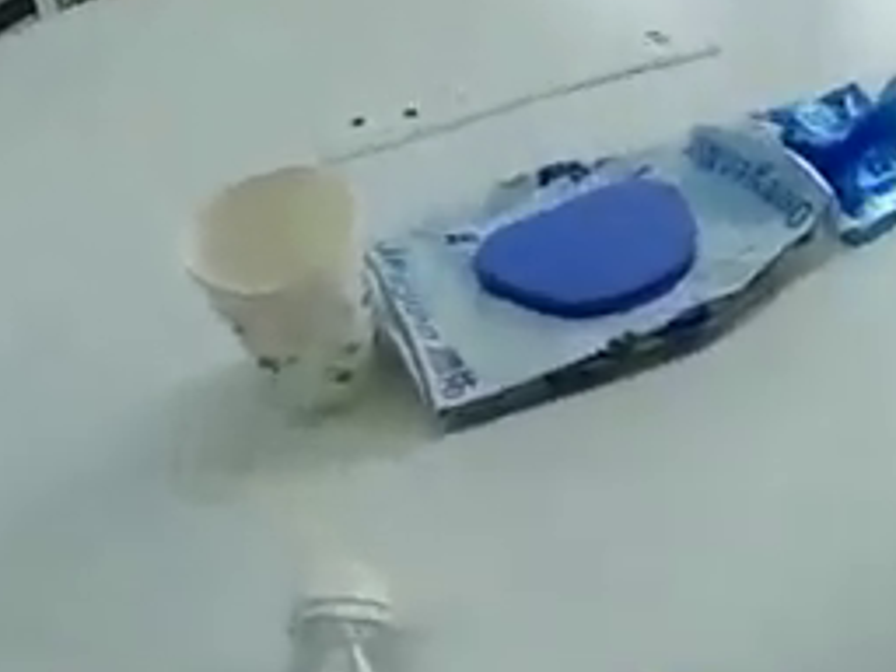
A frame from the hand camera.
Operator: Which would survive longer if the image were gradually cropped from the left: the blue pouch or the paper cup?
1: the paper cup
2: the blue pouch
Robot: 2: the blue pouch
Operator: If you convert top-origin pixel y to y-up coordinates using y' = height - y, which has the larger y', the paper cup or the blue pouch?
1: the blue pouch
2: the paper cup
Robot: 1: the blue pouch
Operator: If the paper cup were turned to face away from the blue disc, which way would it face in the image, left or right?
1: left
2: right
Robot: 1: left
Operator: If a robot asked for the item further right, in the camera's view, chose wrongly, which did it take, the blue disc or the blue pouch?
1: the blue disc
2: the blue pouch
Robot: 1: the blue disc
